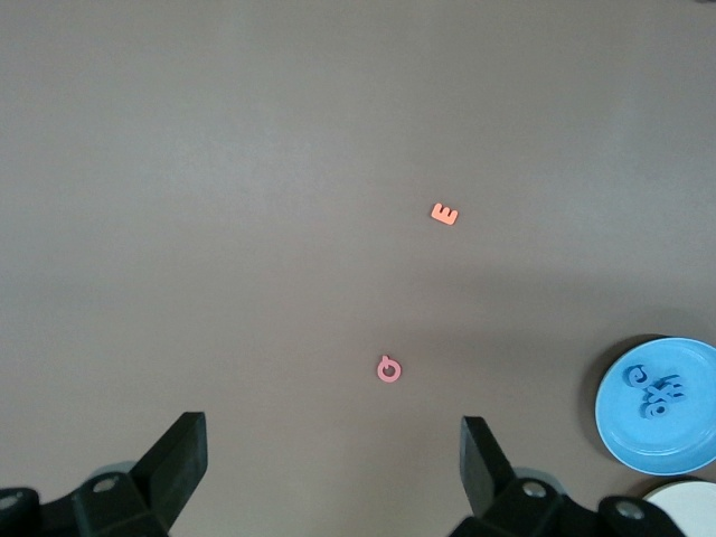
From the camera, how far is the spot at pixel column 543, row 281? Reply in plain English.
Measured from the camera, the spot at pixel column 543, row 281 is 597 millimeters away.
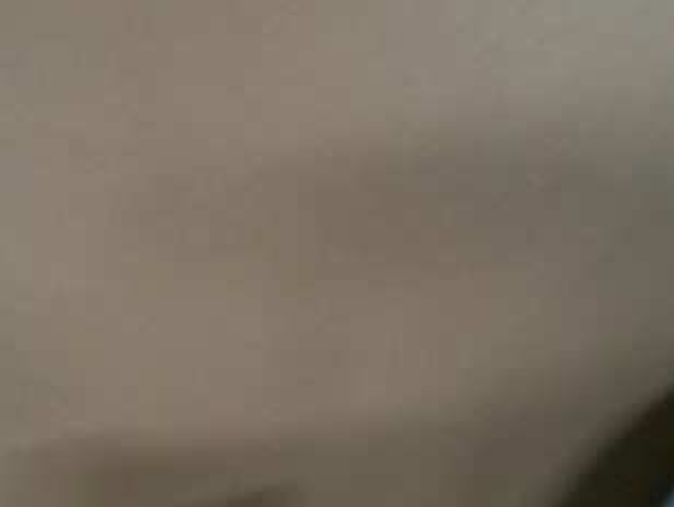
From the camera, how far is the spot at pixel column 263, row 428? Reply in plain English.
Measured from the camera, the spot at pixel column 263, row 428 is 195 millimeters away.
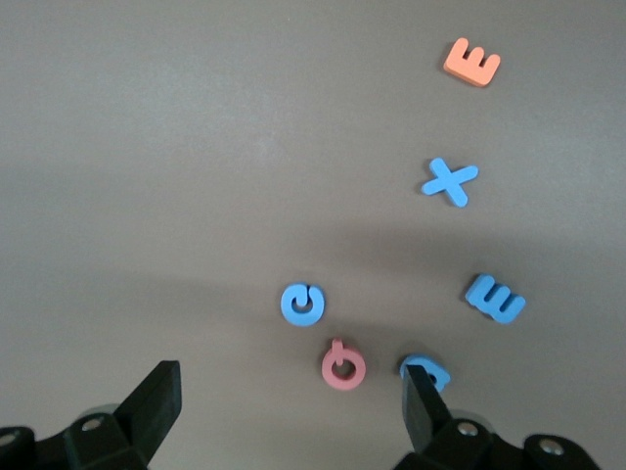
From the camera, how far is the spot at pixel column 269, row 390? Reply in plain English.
Measured from the camera, the spot at pixel column 269, row 390 is 297 millimeters away.
